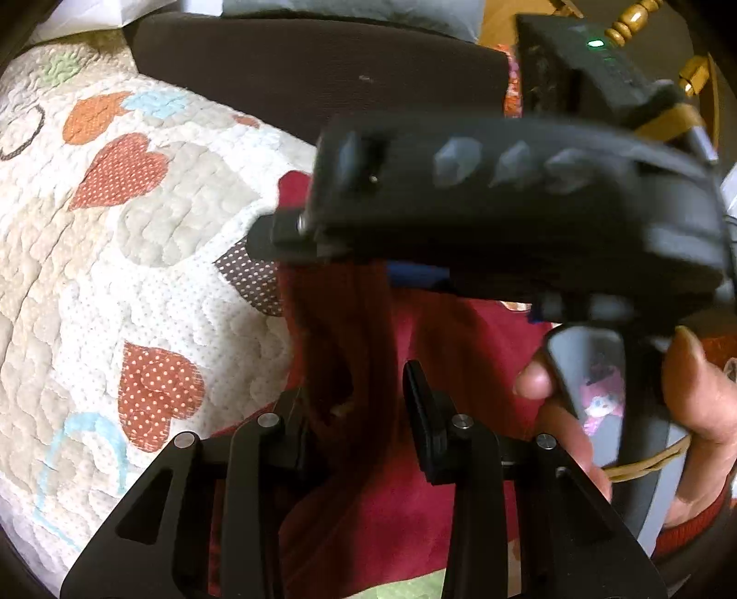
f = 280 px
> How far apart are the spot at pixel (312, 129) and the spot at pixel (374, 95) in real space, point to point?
~9.1 cm
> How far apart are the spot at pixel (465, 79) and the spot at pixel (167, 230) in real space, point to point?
~35.1 cm
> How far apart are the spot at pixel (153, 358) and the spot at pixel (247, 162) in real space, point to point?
~18.9 cm
